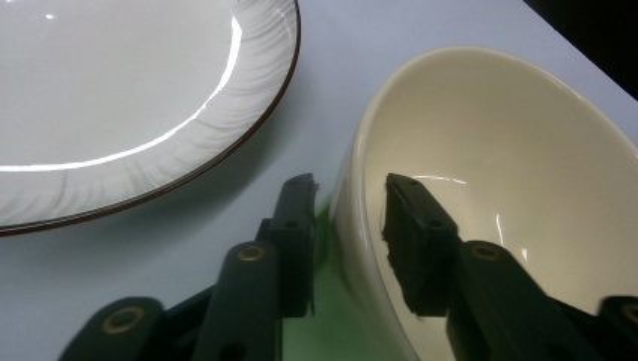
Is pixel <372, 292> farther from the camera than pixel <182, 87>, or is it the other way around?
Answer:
Pixel <182, 87>
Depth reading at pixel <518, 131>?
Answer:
12.0 centimetres
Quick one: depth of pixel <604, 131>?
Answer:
10.1 centimetres
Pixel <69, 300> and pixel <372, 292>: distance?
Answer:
9.4 centimetres
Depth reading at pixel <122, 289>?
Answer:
10.5 centimetres
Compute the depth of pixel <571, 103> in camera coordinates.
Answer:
10.4 centimetres
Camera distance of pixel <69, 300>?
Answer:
10.0 centimetres
